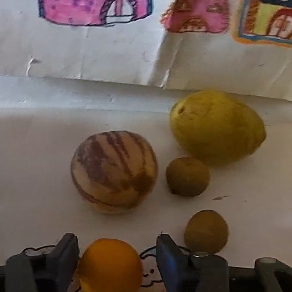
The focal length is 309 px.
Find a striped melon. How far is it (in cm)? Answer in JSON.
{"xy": [114, 172], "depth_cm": 16.1}
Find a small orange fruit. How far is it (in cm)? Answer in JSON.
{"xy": [110, 271], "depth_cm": 13.8}
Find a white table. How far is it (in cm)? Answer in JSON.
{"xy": [15, 147], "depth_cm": 21.4}
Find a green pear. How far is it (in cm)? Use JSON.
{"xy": [215, 128], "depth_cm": 19.4}
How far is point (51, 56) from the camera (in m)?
0.197
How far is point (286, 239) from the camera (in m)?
0.195
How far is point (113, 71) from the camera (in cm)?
21.1
